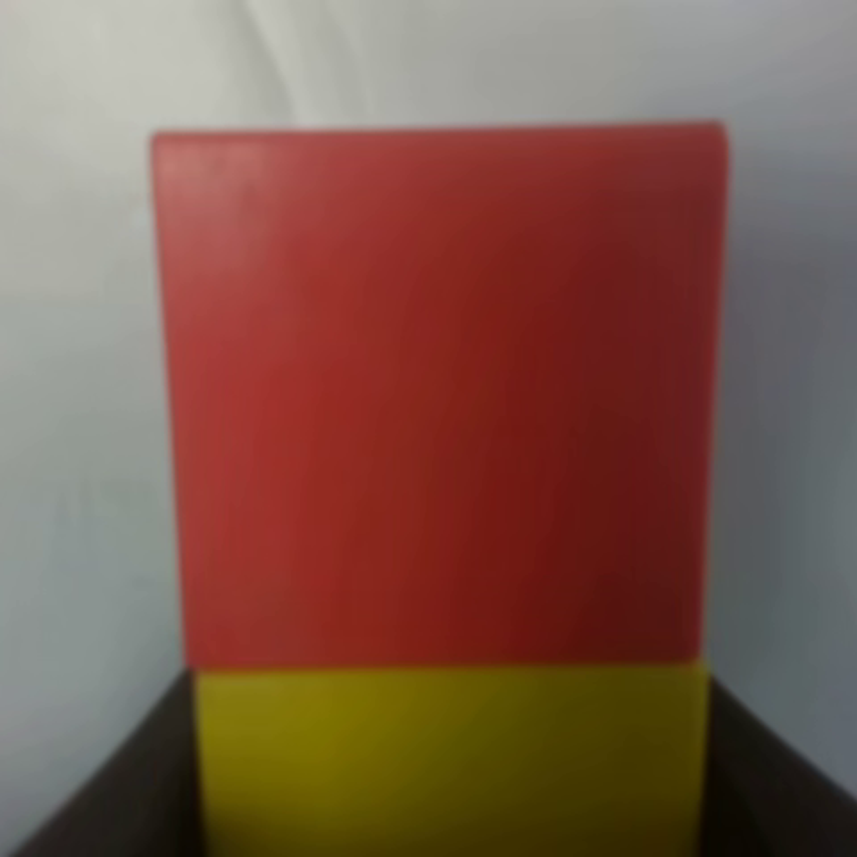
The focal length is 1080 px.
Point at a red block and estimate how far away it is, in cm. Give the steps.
Pixel: (443, 334)
Edges: (439, 131), (449, 663)
Span in pixels = √((449 − 439)² + (663 − 131)²) = 532 px
Physical span ≈ 4.1 cm
Depth = focal length × physical span / span in pixels = 1080 × 4.1 / 532 = 8.3 cm
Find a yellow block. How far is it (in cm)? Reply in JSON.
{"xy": [506, 759], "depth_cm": 9.1}
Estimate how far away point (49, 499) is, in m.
0.114
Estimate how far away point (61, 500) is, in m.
0.114
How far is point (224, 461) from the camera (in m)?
0.081
